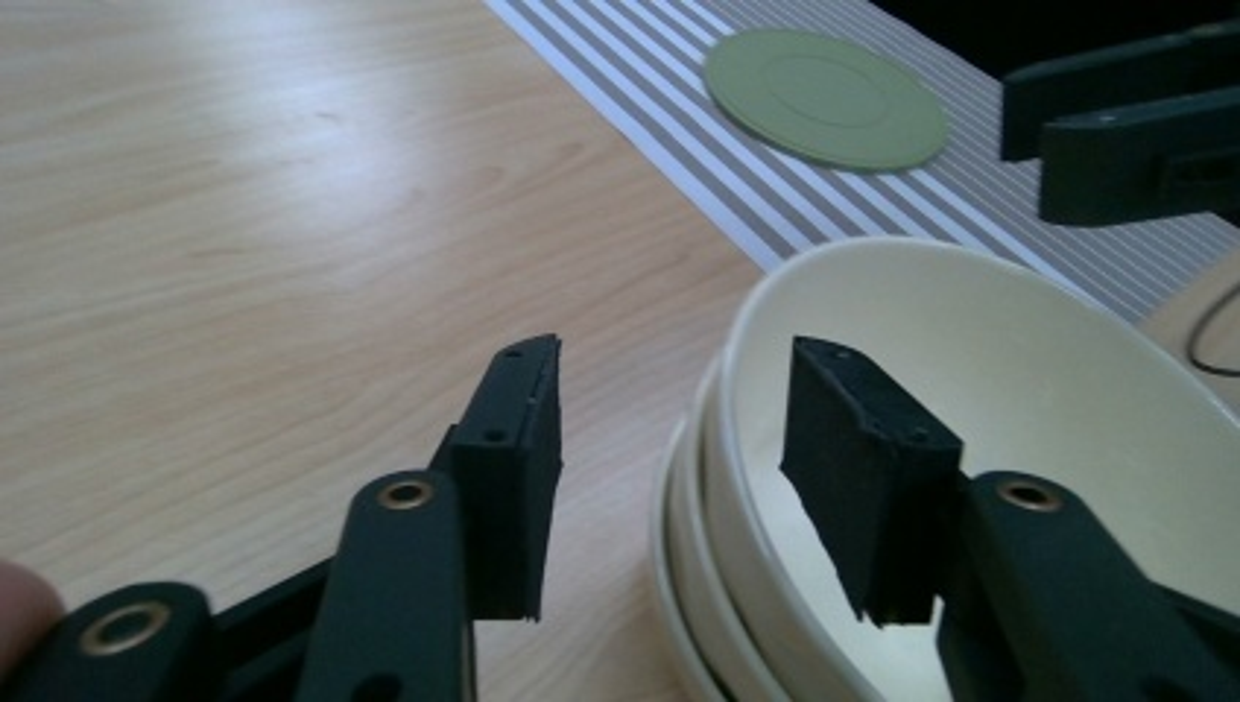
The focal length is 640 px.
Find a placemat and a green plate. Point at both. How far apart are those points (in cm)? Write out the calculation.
Placemat: pixel (627, 48), depth ≈ 41.3 cm
Green plate: pixel (832, 103), depth ≈ 39.8 cm
Difference in the image plane ≈ 13.5 cm
Depth difference = 41.3 − 39.8 = 1.5 cm
Straight-line distance = √(difference in the image plane² + depth difference²) = √(13.5² + 1.5²) = 13.6 cm
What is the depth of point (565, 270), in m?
0.284
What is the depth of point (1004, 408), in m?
0.160
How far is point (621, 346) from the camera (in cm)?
26.3
